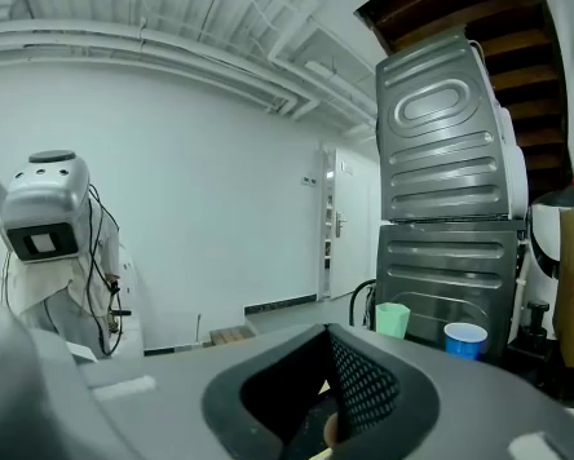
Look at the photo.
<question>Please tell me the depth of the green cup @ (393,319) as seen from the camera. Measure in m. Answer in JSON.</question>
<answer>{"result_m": 0.321}</answer>
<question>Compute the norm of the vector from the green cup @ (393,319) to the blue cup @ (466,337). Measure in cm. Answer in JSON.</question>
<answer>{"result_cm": 13.8}</answer>
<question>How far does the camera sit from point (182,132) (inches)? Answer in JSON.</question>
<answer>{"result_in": 64.1}</answer>
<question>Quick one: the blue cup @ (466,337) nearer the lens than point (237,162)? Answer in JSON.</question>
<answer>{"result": true}</answer>
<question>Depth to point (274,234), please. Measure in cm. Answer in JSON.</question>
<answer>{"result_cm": 207.6}</answer>
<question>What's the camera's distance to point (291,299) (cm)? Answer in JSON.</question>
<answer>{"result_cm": 215.1}</answer>
